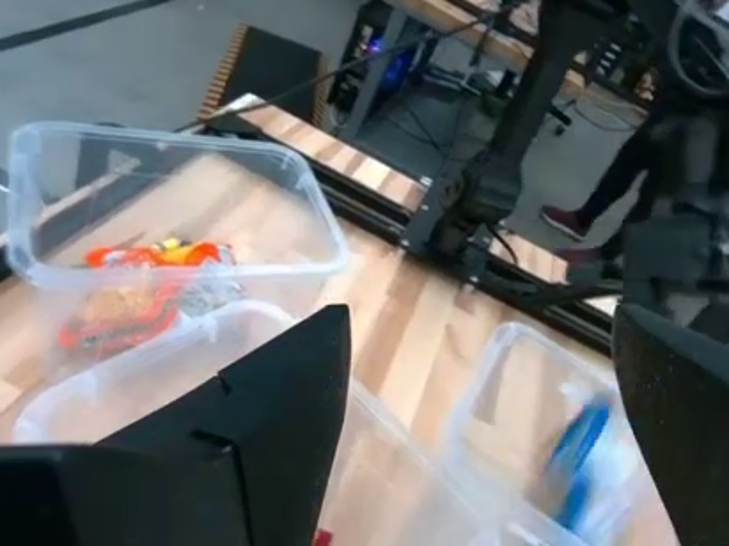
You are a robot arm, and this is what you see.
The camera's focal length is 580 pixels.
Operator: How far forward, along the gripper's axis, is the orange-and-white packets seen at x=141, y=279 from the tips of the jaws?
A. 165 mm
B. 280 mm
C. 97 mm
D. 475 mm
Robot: B.
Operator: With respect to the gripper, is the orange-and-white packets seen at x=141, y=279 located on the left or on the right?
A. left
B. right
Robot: A.
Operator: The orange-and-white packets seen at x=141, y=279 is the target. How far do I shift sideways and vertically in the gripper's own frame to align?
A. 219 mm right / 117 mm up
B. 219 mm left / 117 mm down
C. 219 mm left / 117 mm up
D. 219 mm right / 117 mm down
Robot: B.
